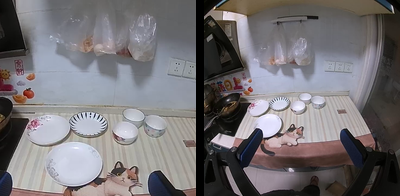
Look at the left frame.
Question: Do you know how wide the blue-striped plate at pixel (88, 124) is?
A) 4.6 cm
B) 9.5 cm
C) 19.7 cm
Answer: C

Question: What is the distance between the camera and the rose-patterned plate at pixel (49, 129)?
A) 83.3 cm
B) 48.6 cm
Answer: A

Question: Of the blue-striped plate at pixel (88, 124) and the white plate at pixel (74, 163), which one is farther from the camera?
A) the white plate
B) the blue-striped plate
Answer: B

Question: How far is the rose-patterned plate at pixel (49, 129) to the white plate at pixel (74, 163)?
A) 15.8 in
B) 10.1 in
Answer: B

